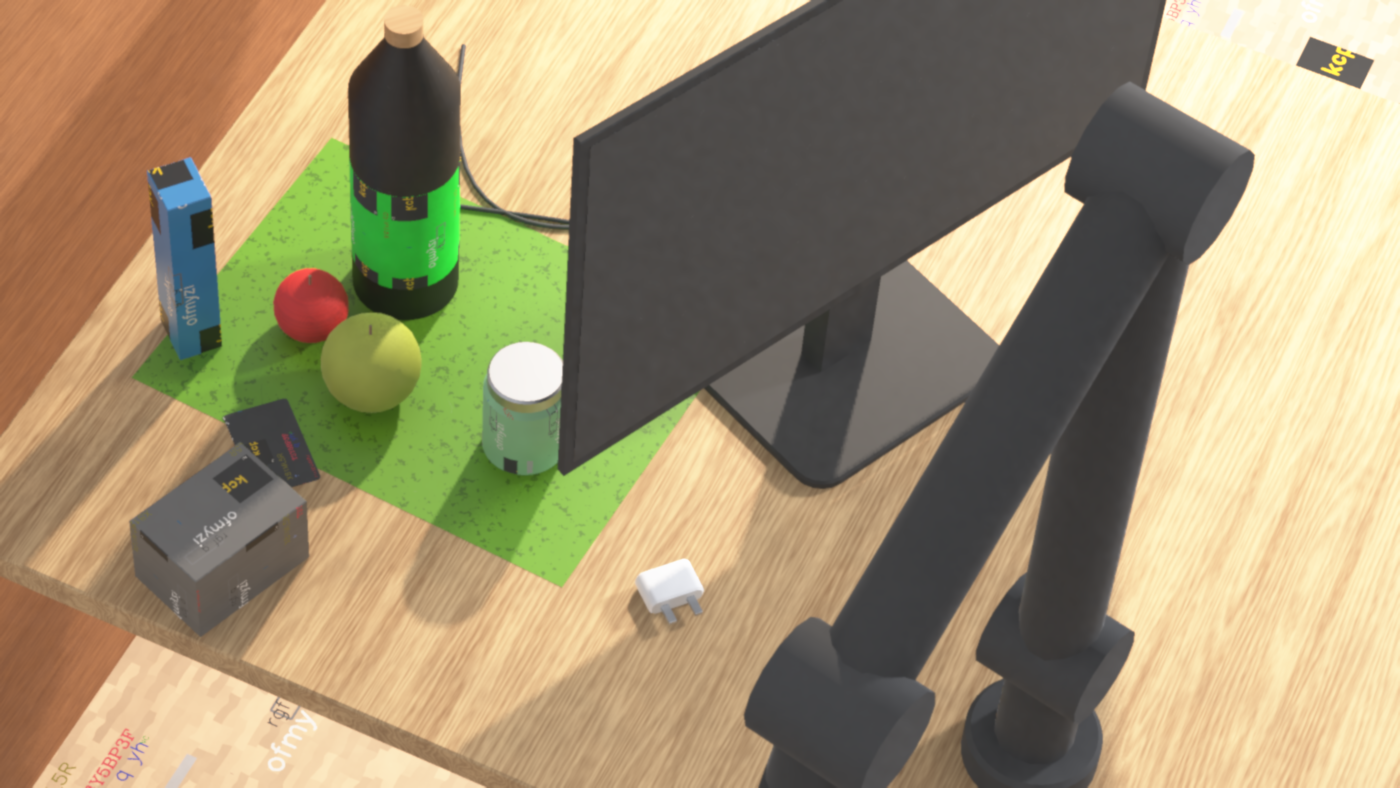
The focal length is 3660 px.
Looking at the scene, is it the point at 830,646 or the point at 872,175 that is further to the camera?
the point at 872,175

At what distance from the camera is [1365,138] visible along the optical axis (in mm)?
3186

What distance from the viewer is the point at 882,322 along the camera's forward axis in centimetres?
301.5

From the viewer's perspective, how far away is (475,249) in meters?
3.050

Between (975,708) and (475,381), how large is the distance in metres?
0.506

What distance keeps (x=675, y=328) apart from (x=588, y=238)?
0.635ft

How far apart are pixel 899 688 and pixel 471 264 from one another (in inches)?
37.66

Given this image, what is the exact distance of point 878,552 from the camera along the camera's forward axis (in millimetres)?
2207

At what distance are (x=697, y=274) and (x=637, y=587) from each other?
279mm

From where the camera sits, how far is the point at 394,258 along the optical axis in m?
2.937

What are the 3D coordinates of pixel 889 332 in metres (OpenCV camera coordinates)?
(0.156, -0.051, 3.009)

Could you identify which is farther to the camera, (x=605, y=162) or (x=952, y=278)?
(x=952, y=278)

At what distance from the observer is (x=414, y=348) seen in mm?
2910

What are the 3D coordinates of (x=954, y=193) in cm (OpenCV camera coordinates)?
(20.2, -15.9, 290.4)

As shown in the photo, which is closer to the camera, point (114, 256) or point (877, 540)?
point (877, 540)

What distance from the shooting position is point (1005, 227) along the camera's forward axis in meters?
3.099

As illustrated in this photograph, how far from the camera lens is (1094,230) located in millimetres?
2199
